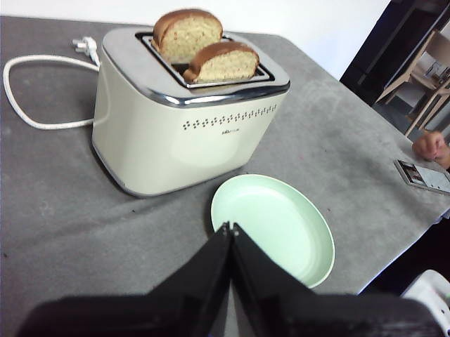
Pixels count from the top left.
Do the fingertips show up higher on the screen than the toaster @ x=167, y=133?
no
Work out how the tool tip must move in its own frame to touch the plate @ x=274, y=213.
7.2 centimetres right, 17.8 centimetres down and 34.4 centimetres forward
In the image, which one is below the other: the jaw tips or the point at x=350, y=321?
the point at x=350, y=321
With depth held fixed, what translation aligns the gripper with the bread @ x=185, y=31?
5.6 centimetres left and 9.3 centimetres up
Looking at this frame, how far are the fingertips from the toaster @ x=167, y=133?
around 24.9 centimetres
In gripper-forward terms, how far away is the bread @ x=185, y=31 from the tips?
around 32.1 centimetres
